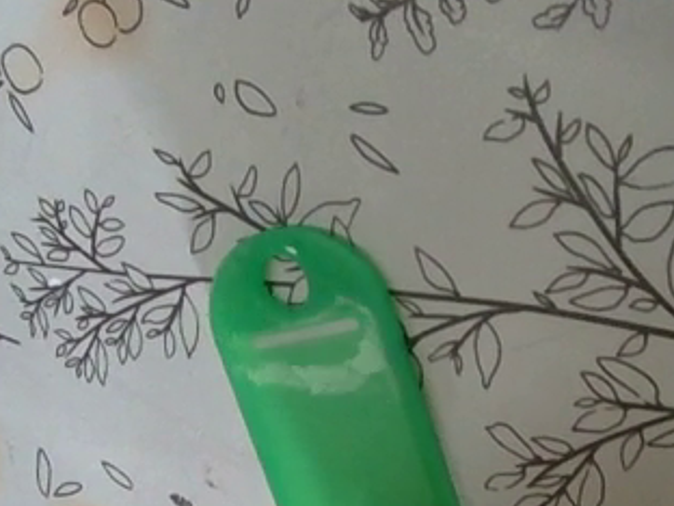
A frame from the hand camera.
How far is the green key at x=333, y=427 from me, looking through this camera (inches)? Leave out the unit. 3.6
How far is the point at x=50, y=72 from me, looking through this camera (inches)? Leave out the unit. 3.9
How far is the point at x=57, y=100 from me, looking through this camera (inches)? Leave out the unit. 3.9
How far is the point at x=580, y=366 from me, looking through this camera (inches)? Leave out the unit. 3.2
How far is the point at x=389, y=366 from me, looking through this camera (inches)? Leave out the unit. 3.5
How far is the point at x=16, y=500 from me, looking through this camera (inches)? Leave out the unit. 4.9
